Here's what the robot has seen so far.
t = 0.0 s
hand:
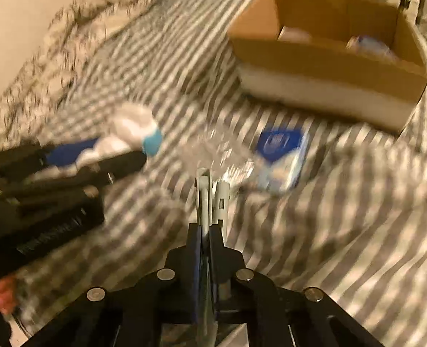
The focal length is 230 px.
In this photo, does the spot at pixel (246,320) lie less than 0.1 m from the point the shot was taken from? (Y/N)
Y.
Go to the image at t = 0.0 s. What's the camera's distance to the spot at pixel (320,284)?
0.127 m.
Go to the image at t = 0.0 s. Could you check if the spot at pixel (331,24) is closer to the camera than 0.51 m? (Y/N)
Y.
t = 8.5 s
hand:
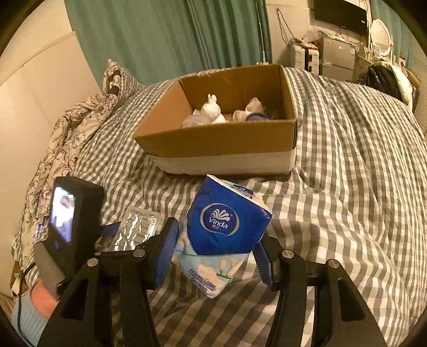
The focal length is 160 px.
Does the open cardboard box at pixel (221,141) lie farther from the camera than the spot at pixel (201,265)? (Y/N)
Y.
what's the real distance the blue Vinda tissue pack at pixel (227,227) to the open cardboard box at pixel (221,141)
0.108 m.
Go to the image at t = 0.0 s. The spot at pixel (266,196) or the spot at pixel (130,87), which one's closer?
The spot at pixel (266,196).
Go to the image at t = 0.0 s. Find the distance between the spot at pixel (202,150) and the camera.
0.229 m.
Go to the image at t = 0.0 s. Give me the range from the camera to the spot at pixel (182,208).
0.203 m.
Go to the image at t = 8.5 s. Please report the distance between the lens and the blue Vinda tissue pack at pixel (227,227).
0.092 m.
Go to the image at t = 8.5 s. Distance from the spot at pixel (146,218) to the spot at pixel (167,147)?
0.103 m.
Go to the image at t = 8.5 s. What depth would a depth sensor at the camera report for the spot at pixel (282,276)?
0.062 m.
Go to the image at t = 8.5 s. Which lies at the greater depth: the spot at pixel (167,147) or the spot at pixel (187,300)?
The spot at pixel (167,147).
